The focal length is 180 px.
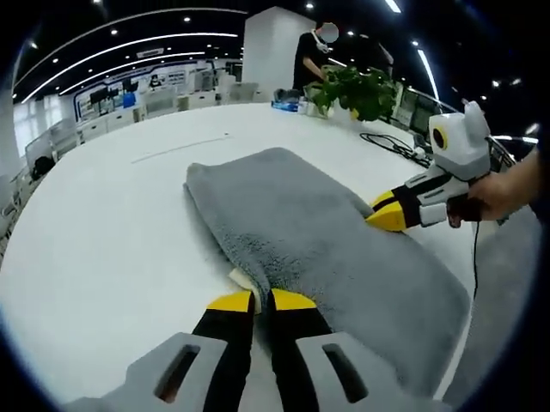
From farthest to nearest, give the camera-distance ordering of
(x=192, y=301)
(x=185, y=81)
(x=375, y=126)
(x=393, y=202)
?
(x=185, y=81)
(x=375, y=126)
(x=393, y=202)
(x=192, y=301)

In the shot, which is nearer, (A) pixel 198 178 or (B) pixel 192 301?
(B) pixel 192 301

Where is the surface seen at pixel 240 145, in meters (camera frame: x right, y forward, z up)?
(-0.061, 0.361, 0.132)

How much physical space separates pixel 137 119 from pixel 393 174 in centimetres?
275.2

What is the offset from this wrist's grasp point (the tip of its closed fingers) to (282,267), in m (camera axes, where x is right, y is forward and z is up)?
(0.012, 0.005, 0.007)

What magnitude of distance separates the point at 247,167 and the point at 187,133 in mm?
311

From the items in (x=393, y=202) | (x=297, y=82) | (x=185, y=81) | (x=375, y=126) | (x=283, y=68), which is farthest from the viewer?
(x=185, y=81)

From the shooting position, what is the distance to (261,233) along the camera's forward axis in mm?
149

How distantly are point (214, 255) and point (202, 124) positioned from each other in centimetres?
51.4

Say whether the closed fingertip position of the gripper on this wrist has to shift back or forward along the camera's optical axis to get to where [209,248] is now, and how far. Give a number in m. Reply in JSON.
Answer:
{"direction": "forward", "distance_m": 0.030}

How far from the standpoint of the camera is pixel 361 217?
0.183 meters

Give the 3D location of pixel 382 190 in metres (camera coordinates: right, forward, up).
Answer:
(0.196, 0.271, 0.032)

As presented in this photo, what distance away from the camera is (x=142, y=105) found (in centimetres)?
169.1

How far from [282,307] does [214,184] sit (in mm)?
149

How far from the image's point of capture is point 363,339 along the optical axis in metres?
0.087

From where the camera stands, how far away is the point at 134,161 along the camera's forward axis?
0.969 feet

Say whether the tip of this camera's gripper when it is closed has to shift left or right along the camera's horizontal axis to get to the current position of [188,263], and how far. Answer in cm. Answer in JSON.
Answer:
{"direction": "left", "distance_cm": 6.7}

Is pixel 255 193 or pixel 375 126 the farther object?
pixel 375 126

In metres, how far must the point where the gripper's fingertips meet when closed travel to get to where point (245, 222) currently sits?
0.054

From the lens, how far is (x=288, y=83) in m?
2.379

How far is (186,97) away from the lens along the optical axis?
198.1 cm

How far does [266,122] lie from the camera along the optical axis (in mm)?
556

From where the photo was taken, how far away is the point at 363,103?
0.521 m

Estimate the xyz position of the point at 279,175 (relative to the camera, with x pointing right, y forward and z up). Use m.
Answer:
(0.013, 0.231, 0.043)

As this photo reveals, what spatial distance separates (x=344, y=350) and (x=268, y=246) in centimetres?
9.9

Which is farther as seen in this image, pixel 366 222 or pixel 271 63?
pixel 271 63

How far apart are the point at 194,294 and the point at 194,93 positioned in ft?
9.090
